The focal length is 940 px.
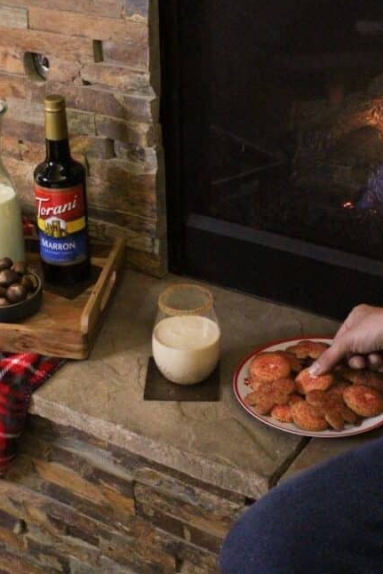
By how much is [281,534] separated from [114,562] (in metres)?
0.55

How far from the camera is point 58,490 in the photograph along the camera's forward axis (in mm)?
1476

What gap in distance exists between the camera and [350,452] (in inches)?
41.7

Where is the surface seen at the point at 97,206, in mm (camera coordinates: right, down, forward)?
(-168, -143, 1676)

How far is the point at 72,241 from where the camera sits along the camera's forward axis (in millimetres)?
1502

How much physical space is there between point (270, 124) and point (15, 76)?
1.53 feet

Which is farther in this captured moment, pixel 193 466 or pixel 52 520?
pixel 52 520

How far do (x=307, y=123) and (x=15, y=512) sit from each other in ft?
2.61

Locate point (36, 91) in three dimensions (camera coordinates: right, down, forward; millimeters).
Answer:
(-268, -338, 1629)

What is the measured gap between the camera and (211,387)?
1.37 meters

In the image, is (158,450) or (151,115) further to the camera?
(151,115)

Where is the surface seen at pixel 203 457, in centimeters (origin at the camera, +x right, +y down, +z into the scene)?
(2, 23, 124)

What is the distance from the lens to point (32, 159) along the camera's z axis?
1707mm

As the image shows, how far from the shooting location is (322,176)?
1.50 m

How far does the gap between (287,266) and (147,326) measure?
10.1 inches

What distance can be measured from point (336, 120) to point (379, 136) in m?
0.07

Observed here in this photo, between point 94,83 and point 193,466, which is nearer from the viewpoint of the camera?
point 193,466

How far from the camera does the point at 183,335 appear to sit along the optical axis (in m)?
1.36

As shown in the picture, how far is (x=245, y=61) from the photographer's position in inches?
57.7

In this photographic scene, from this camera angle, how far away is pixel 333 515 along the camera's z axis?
3.28ft

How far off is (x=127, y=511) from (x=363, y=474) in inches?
19.6
